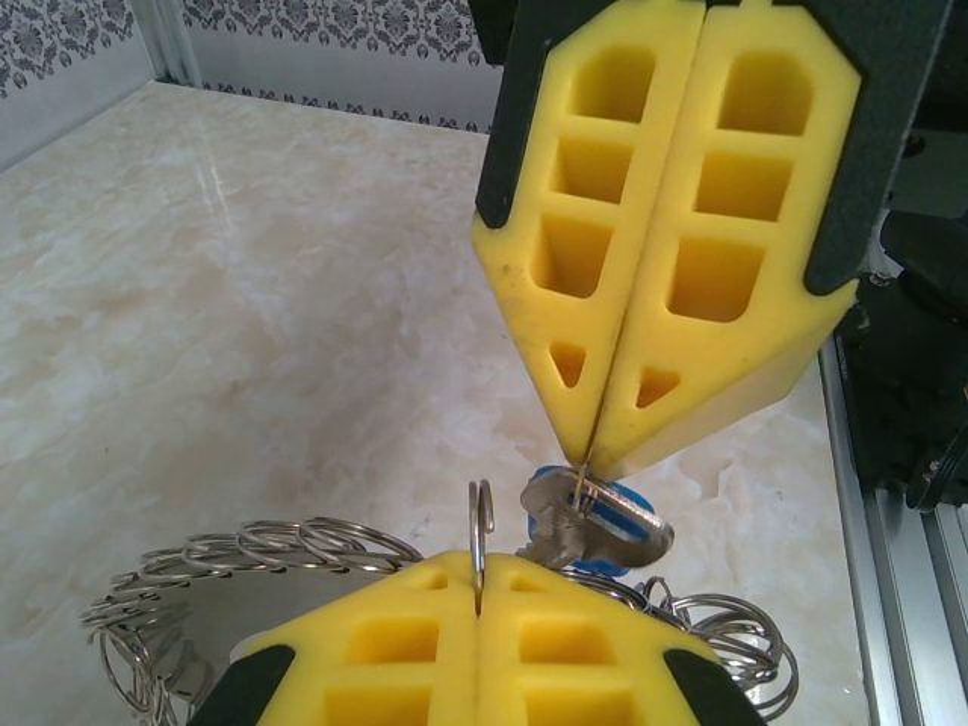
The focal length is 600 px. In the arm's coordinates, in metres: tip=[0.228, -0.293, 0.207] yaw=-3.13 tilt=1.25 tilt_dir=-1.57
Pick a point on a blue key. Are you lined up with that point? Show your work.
Blue key: pixel (620, 522)
Spot straight below the gripper: below the picture
Gap right in the picture ~ 0.023 m
Gap up in the picture ~ 0.009 m
Picture right, in the arm's axes = (cos(yaw), sin(yaw)) = (cos(-3.13), sin(-3.13)) = (-1.000, -0.012)
Picture up, in the arm's axes = (-sin(yaw), cos(yaw)) = (0.012, -1.000)
Move = gap right * picture right + gap up * picture up = 0.023 * (-1.000, -0.012) + 0.009 * (0.012, -1.000) = (-0.023, -0.009) m
New position = tip + move = (0.228, -0.293) + (-0.023, -0.009) = (0.205, -0.302) m
Length of the move = sqrt((-0.023)**2 + (-0.009)**2) = 0.025 m
Lined up (within 0.02 m)? 0.025 >= 0.02, so no
